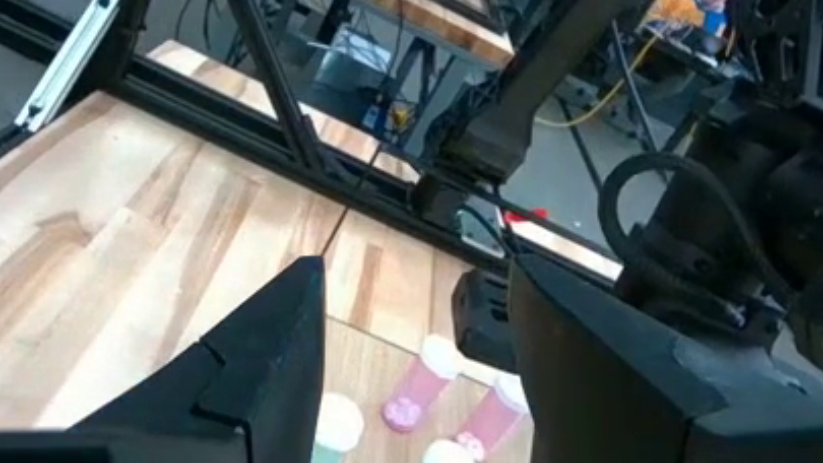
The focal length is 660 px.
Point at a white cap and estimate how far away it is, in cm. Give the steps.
Pixel: (340, 425)
Opposite edges: (336, 449), (344, 397)
Size in pixels = √((344 − 336)² + (449 − 397)²) = 53 px
Physical size ≈ 2.3 cm
Depth = focal length × physical size / size in pixels = 660 × 2.3 / 53 = 28.6 cm
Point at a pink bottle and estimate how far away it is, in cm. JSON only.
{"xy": [435, 368], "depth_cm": 37.4}
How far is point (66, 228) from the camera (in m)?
0.476
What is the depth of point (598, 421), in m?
0.080
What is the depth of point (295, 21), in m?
3.089
